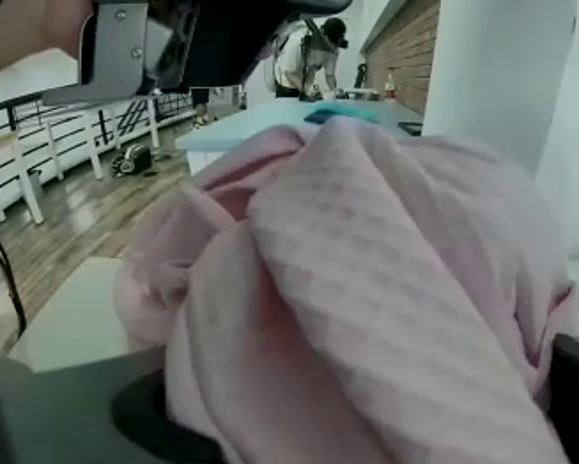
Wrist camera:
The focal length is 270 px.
Question: Estimate the real-world distance between the spot at pixel 549,186 and the spot at pixel 425,77.
Answer: It comes to 116.8 centimeters.

Question: Find the distance between the spot at pixel 507,98 and the spot at pixel 427,69.
Answer: That's roughly 106.8 centimeters.

Question: Which one is farther, camera-wise: the spot at pixel 427,69 or the spot at pixel 197,54?
Answer: The spot at pixel 427,69 is further away.

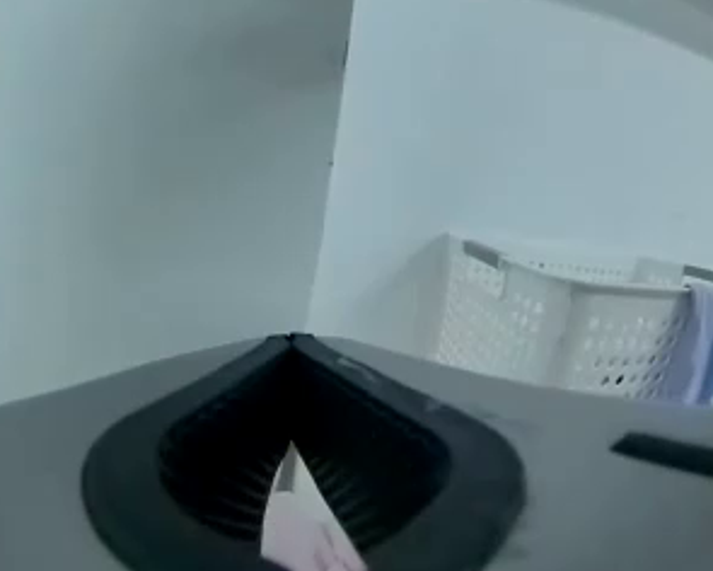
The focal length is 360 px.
Question: Estimate the real-world distance between the spot at pixel 245,78 and the spot at pixel 477,185.
Answer: It comes to 33.8 centimeters.

Question: Find the distance between the spot at pixel 363,170 and the spot at pixel 429,139.
Answer: That's roughly 9.5 centimeters.

Question: Which one is farther, camera-wise: the spot at pixel 112,199 or the spot at pixel 429,139?
Answer: The spot at pixel 429,139 is further away.

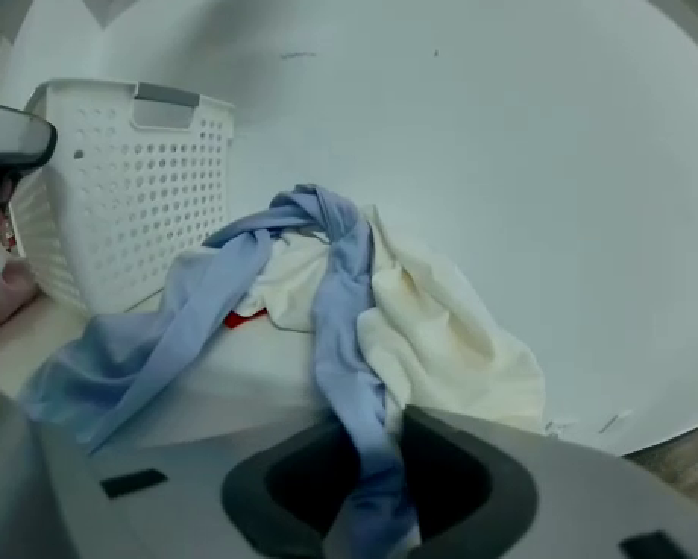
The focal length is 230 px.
Question: Estimate the real-world distance between the spot at pixel 483,126 and the spot at pixel 238,175.
Answer: It comes to 33.6 centimeters.

Question: Find the distance between the spot at pixel 311,149 and the spot at pixel 231,202.
Answer: That's roughly 14.6 centimeters.

Question: Which one is farther, camera-wise: the spot at pixel 422,222 or the spot at pixel 238,175?
Answer: The spot at pixel 238,175 is further away.

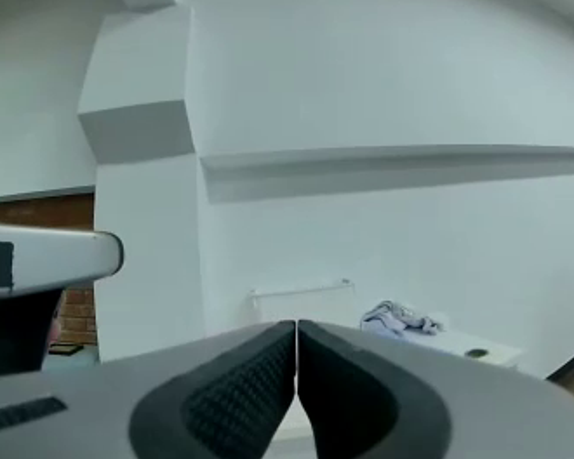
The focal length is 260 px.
Question: Estimate the real-world distance between the spot at pixel 470,37 and the lilac garment @ 399,322.
Answer: It comes to 169.9 centimeters.

Question: Find the distance between the spot at pixel 240,150 and the spot at pixel 345,56.
Answer: That's roughly 67.8 centimeters.

Question: Which one is farther, camera-wise: the lilac garment @ 399,322 or the spot at pixel 454,256?
Answer: The spot at pixel 454,256 is further away.

